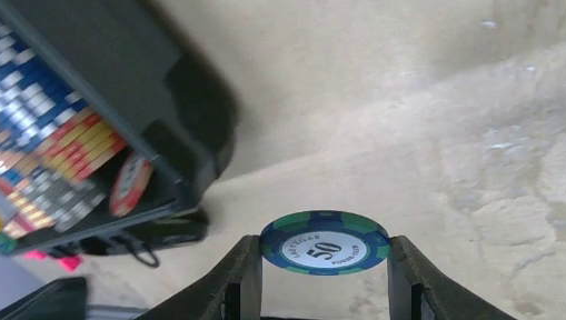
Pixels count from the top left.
Which is nearer to the camera, would you say: the green-blue chip near (325, 243) or the spot at pixel (275, 276)?
the green-blue chip near (325, 243)
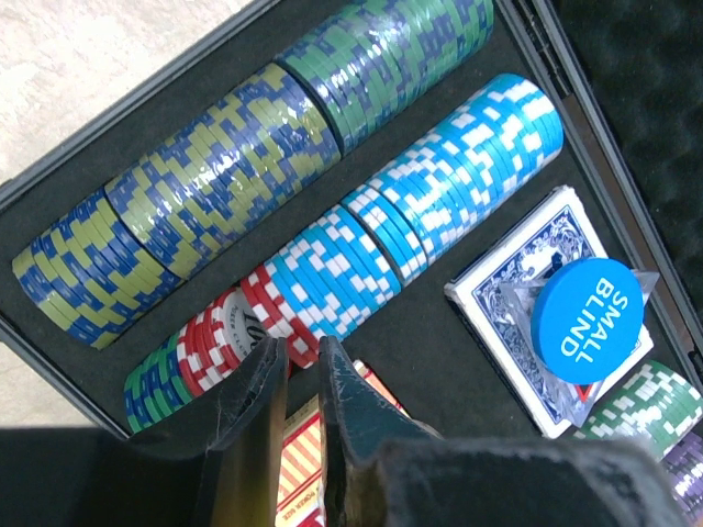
Which is nearer to the camera, would you say: the SMALL BLIND button near (587, 317) or the red-and-white chips near (222, 335)?
the red-and-white chips
